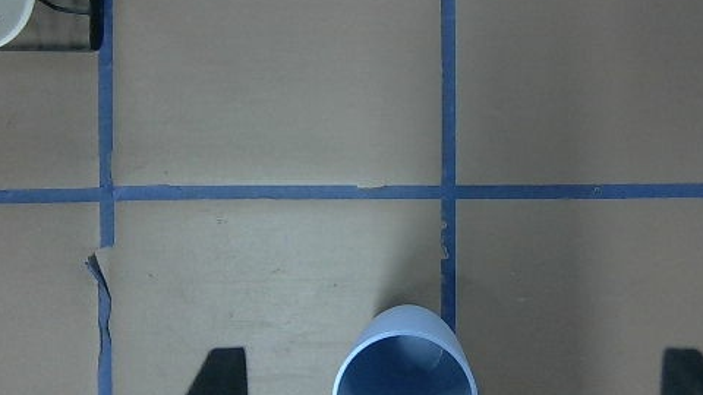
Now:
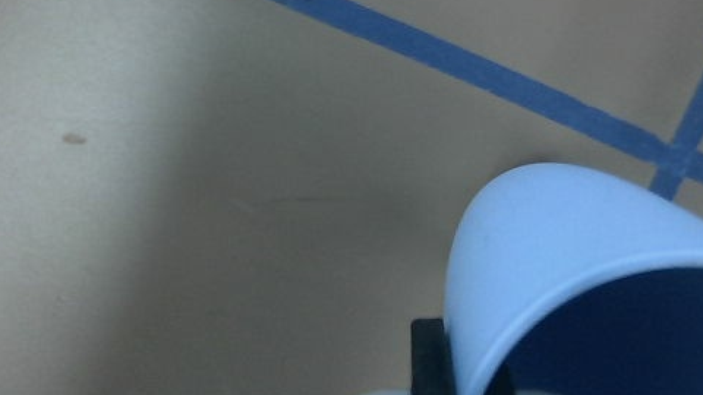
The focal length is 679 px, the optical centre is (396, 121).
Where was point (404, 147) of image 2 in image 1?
[671, 239]
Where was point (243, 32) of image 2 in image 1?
[576, 218]
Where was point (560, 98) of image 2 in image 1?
out of view
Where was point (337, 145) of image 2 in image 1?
[640, 251]
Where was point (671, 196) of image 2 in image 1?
out of view
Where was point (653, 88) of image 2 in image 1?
out of view
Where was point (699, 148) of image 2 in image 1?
out of view
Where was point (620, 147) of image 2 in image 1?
out of view
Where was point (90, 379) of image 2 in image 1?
out of view
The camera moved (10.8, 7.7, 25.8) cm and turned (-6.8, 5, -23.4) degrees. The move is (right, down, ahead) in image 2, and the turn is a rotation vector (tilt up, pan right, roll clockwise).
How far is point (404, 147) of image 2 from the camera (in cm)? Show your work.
Match in image 1: (671, 239)
Lens distortion: small
Without the rotation = (671, 239) rotated by (6.8, -5, 23.4) degrees = (551, 240)
Parallax in x = 551 − 404 = 147 px
Pixels from centre = 551 − 396 = 155 px
Depth = (focal length × move right − pixels from centre × move ahead) / parallax = (679 × 10.8 − 155 × 25.8) / 147 = (7333.2 − 3999) / 147 = 3334.2 / 147 = 22.7 cm
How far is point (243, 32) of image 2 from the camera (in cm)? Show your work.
Match in image 1: (576, 218)
Lens distortion: small
Without the rotation = (576, 218) rotated by (6.8, -5, 23.4) degrees = (478, 188)
Parallax in x = 478 − 243 = 235 px
Pixels from centre = 478 − 396 = 82 px
Depth = (focal length × move right − pixels from centre × move ahead) / parallax = (679 × 10.8 − 82 × 25.8) / 235 = (7333.2 − 2115.6) / 235 = 5217.6 / 235 = 22.2 cm
